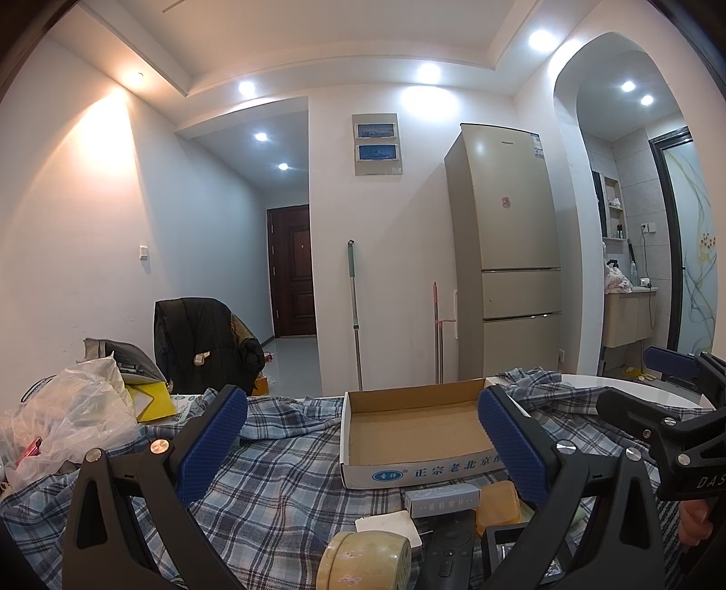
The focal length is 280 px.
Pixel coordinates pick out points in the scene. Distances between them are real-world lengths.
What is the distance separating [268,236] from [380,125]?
322.7 cm

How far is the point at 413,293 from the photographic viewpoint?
70.56 inches

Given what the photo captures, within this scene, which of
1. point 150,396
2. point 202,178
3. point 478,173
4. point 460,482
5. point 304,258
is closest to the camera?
point 460,482

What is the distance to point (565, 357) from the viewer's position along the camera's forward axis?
1.53 meters

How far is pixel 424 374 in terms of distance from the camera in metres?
1.83

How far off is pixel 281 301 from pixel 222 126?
9.937 ft

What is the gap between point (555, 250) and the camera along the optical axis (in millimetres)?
1261

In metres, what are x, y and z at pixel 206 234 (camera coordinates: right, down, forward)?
(-1.627, -0.742, 2.498)

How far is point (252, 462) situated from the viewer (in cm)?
30.4

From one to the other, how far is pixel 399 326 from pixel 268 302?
3.20 m

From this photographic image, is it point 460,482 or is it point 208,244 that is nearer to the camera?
point 460,482

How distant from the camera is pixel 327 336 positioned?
1.83 m

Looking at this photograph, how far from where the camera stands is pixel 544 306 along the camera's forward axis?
4.265 feet

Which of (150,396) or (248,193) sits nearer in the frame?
(150,396)

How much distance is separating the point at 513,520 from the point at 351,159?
6.488 ft

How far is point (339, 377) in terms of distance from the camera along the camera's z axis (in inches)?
73.03

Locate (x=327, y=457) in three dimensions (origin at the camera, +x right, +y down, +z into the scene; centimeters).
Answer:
(-4.6, 19.8, 32.7)

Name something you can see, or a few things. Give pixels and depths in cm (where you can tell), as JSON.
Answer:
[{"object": "black remote", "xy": [446, 549]}, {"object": "clear plastic bag", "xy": [68, 409]}, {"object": "flat white square", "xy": [388, 525], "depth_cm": 18.2}, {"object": "plaid cloth", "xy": [281, 477], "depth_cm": 27.4}]
